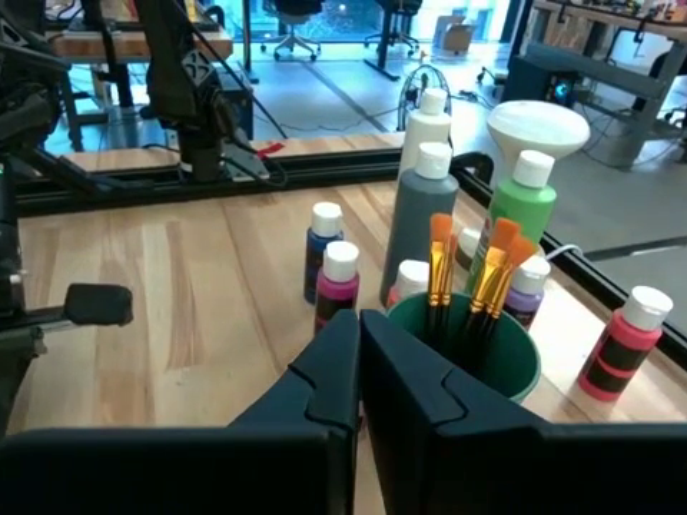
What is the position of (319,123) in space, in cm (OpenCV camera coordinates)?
(-16.1, -89.0, 308.6)

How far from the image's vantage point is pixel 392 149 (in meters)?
0.745

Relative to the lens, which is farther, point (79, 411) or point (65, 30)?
point (65, 30)

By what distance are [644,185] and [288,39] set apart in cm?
322.4

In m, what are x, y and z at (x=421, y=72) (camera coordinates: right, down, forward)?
(0.428, -1.026, 2.584)

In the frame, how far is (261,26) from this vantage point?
4.273m

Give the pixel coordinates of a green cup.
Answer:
(464, 358)

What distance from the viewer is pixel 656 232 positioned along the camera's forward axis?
238.5 cm

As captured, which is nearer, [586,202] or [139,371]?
[139,371]

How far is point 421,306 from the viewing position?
0.284 meters

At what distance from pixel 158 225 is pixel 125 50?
1030mm

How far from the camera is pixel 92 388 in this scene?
13.75 inches

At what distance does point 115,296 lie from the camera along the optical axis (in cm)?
31.4

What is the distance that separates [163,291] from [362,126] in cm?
284.6

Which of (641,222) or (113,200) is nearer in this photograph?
(113,200)

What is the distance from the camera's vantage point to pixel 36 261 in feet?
1.532

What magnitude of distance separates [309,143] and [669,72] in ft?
9.356

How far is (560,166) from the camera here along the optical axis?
2974 mm
